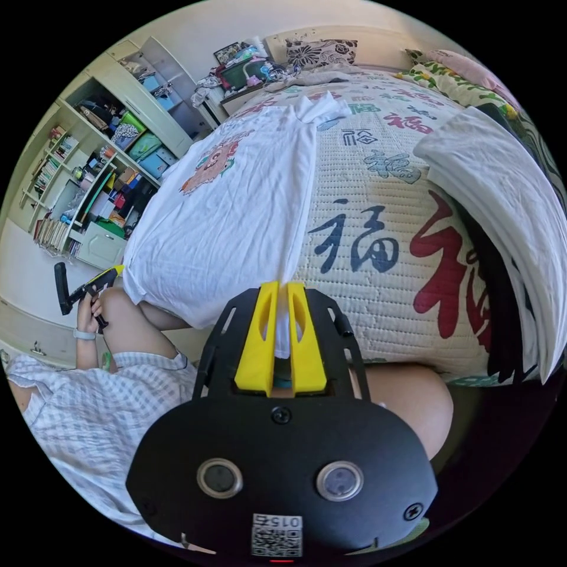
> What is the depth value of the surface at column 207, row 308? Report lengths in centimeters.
23.9 centimeters
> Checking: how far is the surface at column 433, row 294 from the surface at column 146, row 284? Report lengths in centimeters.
51.2 centimeters
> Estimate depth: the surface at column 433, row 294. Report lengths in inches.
4.7 inches
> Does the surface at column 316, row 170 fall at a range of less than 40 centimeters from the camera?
Yes
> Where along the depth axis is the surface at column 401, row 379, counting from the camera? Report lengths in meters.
0.136 meters
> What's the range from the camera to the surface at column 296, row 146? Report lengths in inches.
9.8 inches
